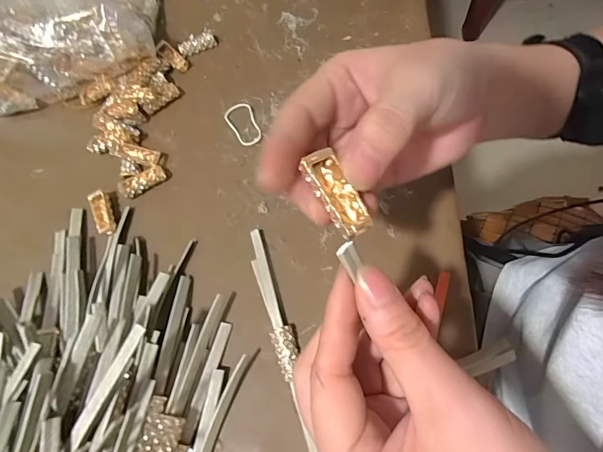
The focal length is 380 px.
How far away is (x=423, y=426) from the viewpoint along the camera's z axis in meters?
0.130

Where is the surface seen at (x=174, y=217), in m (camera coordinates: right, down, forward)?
(-0.101, -0.008, 0.322)

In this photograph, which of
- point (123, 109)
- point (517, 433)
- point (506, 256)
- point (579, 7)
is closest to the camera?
point (517, 433)

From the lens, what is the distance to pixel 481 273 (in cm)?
43.4

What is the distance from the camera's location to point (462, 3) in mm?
1465

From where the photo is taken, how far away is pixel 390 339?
0.141 meters

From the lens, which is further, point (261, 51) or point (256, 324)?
point (261, 51)

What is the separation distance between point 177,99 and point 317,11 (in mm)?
170

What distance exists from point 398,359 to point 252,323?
16.2 centimetres

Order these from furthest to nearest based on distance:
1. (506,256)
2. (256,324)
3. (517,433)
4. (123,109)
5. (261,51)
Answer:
1. (506,256)
2. (261,51)
3. (123,109)
4. (256,324)
5. (517,433)

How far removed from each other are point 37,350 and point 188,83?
0.815 ft

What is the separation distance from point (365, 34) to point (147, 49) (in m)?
0.209

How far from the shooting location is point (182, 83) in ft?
1.223

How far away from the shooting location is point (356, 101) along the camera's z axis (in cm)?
18.3

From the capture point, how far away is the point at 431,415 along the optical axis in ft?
0.421

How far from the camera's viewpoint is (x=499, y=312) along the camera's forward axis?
413mm

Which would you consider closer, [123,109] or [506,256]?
[123,109]

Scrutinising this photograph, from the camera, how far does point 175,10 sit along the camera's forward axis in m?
0.413

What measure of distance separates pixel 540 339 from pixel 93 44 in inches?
18.72

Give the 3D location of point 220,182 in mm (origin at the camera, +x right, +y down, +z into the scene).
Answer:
(-66, -36, 328)

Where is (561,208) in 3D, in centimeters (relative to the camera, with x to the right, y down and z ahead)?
(41.3, -2.8, 56.5)

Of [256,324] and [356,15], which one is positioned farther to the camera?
[356,15]

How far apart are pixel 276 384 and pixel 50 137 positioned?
294 millimetres
